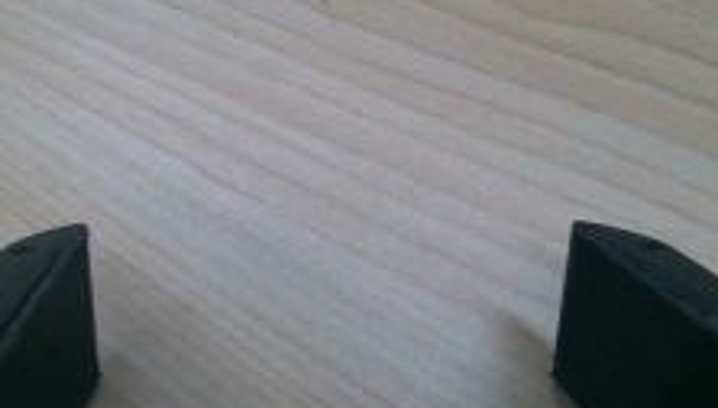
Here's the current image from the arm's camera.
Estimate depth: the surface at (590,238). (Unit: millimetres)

Estimated at 85 millimetres.

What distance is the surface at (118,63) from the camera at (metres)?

Around 0.129 metres.

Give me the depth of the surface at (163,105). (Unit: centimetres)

Estimated at 12.5 centimetres.

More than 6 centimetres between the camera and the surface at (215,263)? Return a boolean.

true

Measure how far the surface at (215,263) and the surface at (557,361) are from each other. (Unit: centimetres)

Close to 5.4 centimetres.

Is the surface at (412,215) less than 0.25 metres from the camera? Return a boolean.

true

